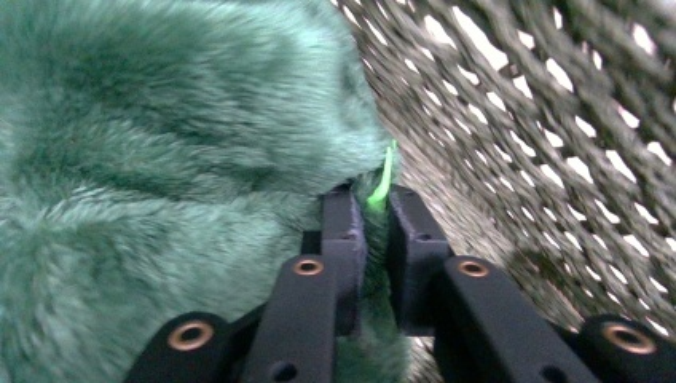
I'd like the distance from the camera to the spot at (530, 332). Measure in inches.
The spot at (530, 332) appears at a camera distance of 2.1 inches.
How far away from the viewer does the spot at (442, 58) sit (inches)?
In this image, the depth of the spot at (442, 58) is roughly 3.9 inches.
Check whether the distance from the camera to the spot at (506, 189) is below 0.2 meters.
yep
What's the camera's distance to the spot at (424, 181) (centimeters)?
The camera is separated from the spot at (424, 181) by 15.2 centimeters.
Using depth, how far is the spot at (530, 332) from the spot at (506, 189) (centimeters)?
The Euclidean distance from the spot at (530, 332) to the spot at (506, 189) measures 8.6 centimeters.
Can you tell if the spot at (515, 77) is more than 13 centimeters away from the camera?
nope
